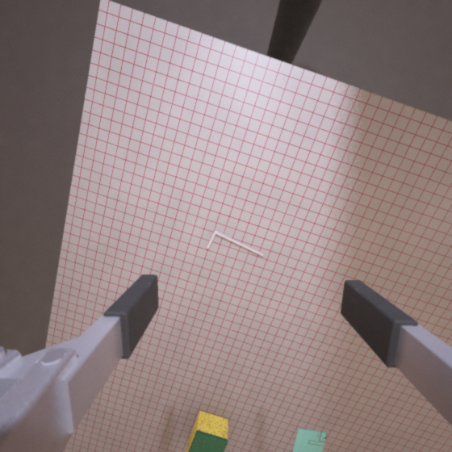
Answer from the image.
**Which of the hex key at column 232, row 240 and the sponge at column 208, row 433 sits nearer to my fingertips?**
the hex key

**Which way and how far, horizontally and vertically, to line the fingers up with the spot at column 382, row 164? In centimeters, please.**
19.8cm to the right, then 8.0cm up

**need to line up on the spot at column 310, row 197, how much each way
In centimeters, please.**
10.5cm to the right, then 3.5cm up

**Lateral offset direction of the spot at column 162, row 267 relative to the TCP: left or right?**
left

**please estimate depth for the spot at column 382, row 164
In centimeters, please.**
29.5cm

**Along the approach vector, what's the offset from the TCP to the spot at column 310, row 197? In centimeters, please.**
21.8cm

**how far do I still have to push forward to be even with the spot at column 162, row 267
In centimeters, please.**
23.0cm

